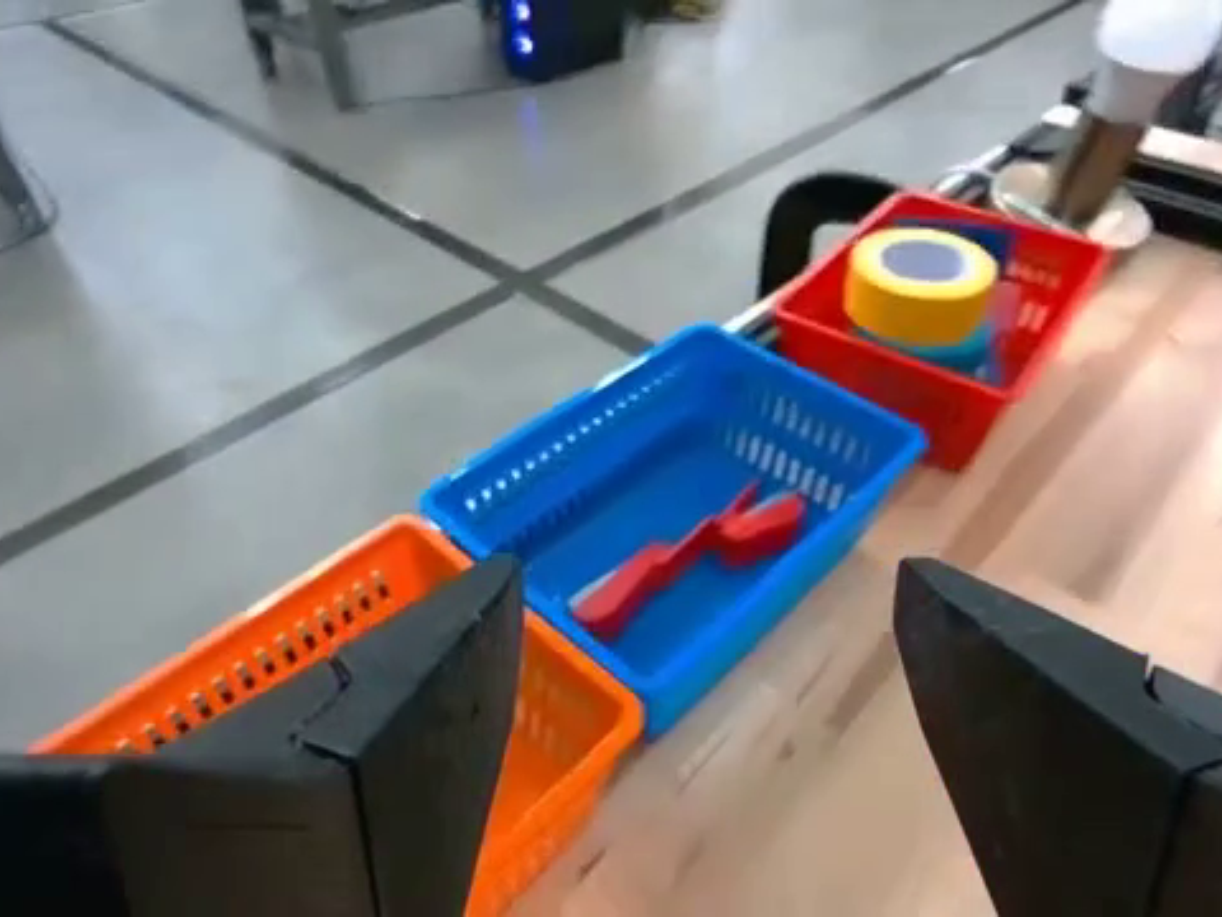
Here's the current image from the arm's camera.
Operator: On which side should I place a label so it stays clear of the yellow tape roll, left or right? Answer in JSON.
Robot: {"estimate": "left"}
Operator: If the robot turned its wrist camera as little as possible so that the yellow tape roll ended up dead centre, would it turn right or left? Answer in JSON.
Robot: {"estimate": "right"}
